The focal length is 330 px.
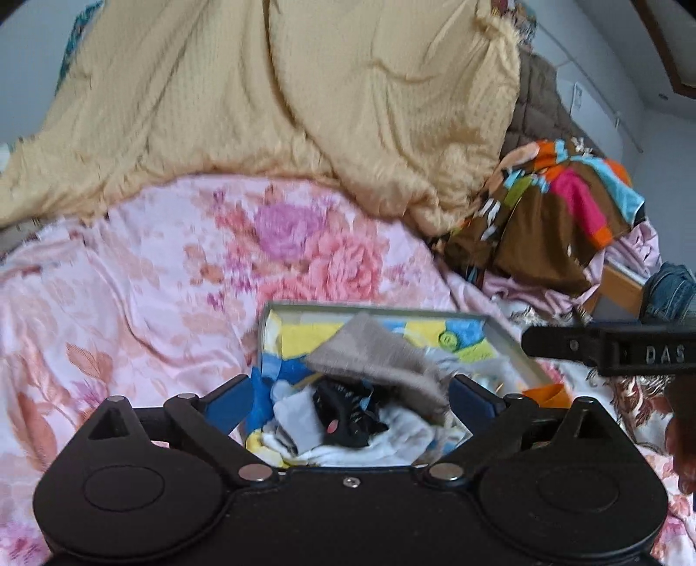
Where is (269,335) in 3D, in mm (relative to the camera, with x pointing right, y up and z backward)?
(-96, -40, -371)

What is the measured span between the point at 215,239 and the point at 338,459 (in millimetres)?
365

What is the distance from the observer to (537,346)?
0.159 metres

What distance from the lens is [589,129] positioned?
3.928ft

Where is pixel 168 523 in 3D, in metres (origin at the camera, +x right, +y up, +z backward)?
(-0.031, -0.038, -0.039)

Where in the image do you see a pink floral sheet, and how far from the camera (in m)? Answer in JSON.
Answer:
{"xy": [175, 283], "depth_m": 0.377}

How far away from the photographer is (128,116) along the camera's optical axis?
0.483 m

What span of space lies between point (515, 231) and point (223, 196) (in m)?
0.532

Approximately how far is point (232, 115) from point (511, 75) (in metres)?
0.660

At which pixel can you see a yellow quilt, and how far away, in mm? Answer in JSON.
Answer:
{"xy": [282, 101], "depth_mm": 630}

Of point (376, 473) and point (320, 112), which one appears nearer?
point (376, 473)

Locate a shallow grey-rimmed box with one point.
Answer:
(379,309)

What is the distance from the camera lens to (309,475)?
0.197 ft

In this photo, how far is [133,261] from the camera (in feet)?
1.159

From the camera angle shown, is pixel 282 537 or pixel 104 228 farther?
pixel 104 228

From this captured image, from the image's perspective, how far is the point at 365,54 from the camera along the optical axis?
734mm

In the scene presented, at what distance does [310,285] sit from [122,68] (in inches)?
29.29

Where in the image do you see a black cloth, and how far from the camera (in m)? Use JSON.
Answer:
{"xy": [342, 412], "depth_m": 0.229}

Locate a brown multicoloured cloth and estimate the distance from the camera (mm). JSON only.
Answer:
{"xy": [557, 208], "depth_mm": 509}

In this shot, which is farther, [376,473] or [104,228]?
[104,228]

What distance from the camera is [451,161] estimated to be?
676 millimetres

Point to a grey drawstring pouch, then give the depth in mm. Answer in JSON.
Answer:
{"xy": [379, 356], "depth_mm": 275}

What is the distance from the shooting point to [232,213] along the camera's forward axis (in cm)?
48.8
